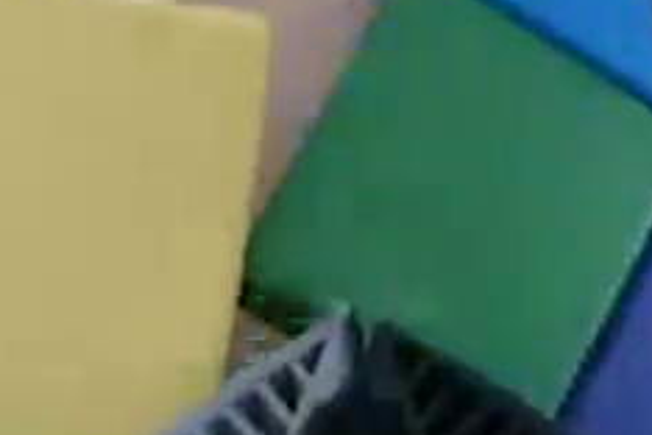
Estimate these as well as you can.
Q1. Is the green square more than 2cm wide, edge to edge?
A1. yes

